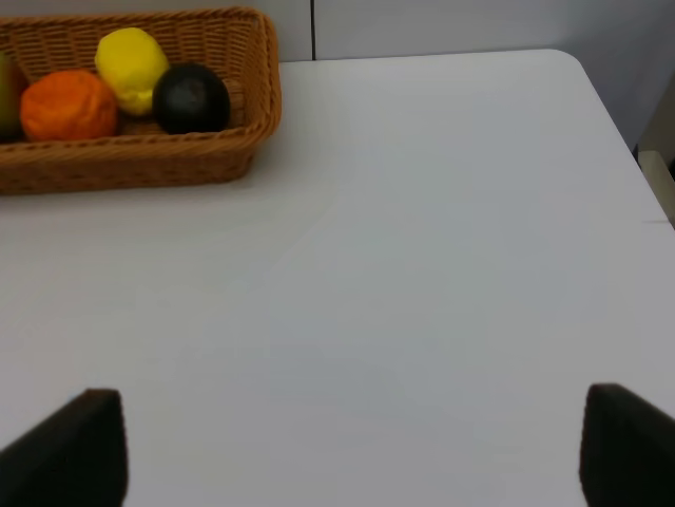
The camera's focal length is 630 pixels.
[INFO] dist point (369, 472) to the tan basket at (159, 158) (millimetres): 279
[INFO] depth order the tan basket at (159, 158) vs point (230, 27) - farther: point (230, 27)
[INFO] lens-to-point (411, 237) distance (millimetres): 491
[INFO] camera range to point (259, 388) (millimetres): 404
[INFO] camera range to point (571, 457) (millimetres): 373
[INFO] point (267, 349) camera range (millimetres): 423
